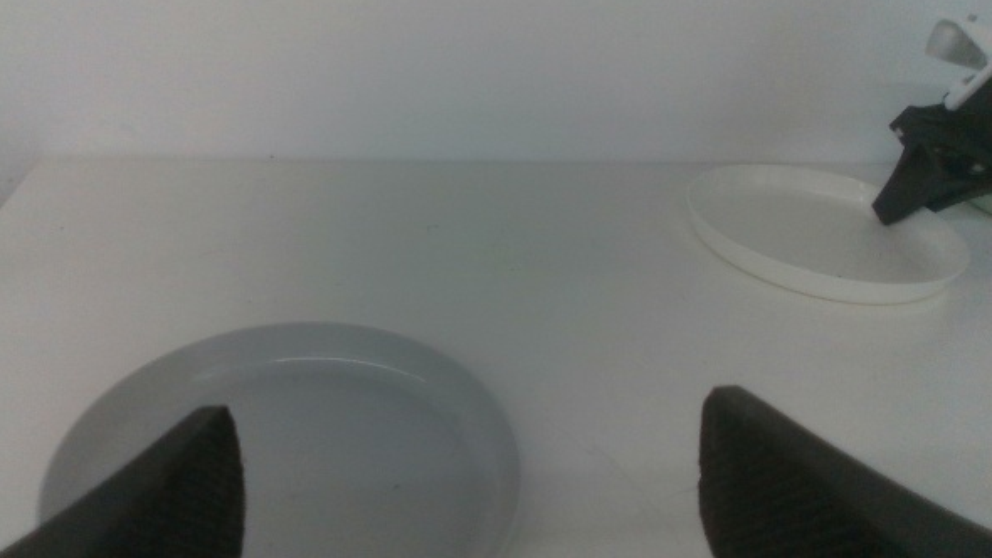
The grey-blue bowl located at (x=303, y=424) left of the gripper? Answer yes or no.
yes
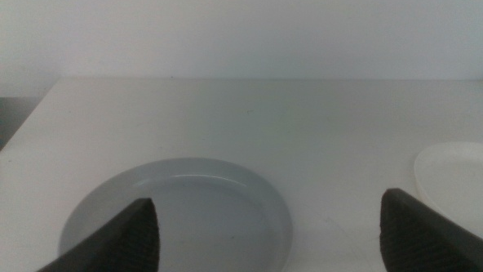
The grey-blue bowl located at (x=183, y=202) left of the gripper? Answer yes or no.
yes
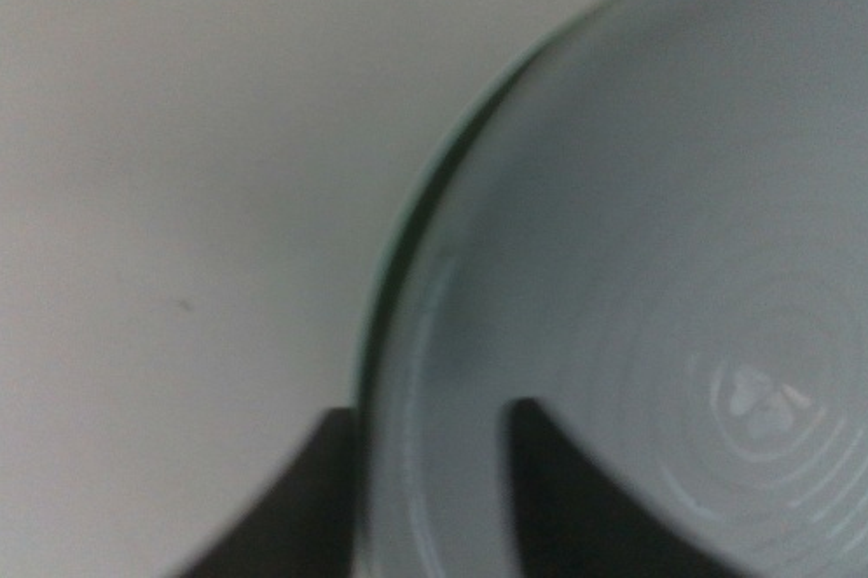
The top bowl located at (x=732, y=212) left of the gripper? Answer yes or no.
no
